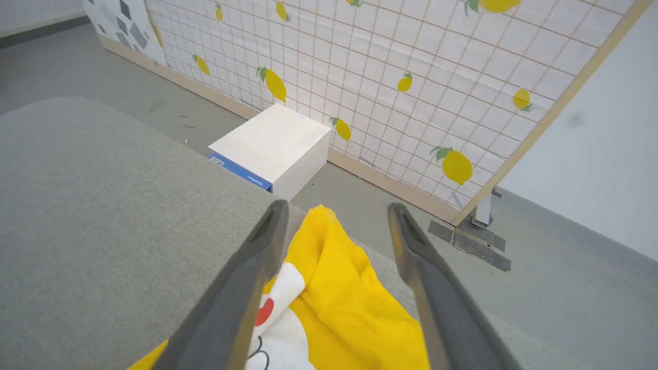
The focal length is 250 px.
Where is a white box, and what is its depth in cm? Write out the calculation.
Pixel: (277, 145)
Opposite edges: (239, 126), (318, 170)
Span in pixels = √((318 − 239)² + (170 − 126)²) = 90 px
Physical span ≈ 27.4 cm
Distance from the camera = focal length × physical span / span in pixels = 250 × 27.4 / 90 = 76.1 cm
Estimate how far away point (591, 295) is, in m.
0.721
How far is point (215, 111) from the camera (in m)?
1.005
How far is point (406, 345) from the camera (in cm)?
21.5
